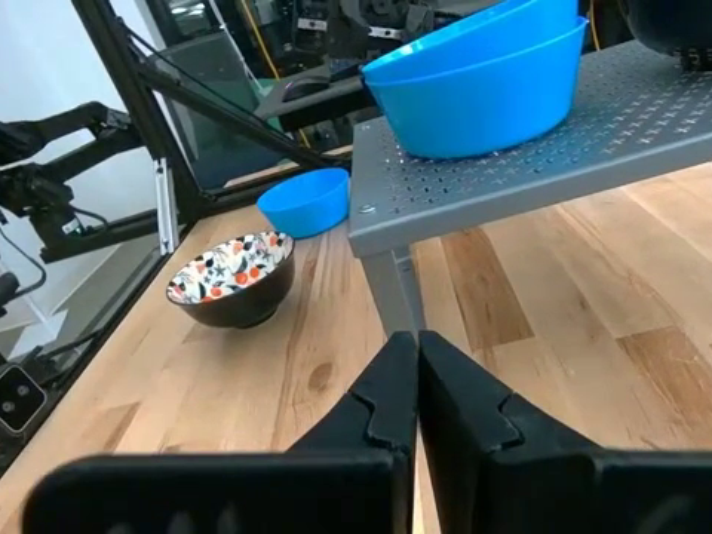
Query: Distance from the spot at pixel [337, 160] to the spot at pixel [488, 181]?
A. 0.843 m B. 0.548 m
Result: B.
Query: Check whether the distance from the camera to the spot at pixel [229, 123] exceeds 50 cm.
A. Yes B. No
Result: A.
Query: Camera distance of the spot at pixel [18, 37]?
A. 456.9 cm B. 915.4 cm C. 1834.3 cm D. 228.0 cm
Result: D.
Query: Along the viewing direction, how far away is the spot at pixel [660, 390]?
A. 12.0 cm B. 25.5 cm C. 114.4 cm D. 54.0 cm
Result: B.
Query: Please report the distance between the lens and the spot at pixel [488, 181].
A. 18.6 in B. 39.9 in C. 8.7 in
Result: C.
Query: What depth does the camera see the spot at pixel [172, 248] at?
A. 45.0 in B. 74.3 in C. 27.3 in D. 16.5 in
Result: C.
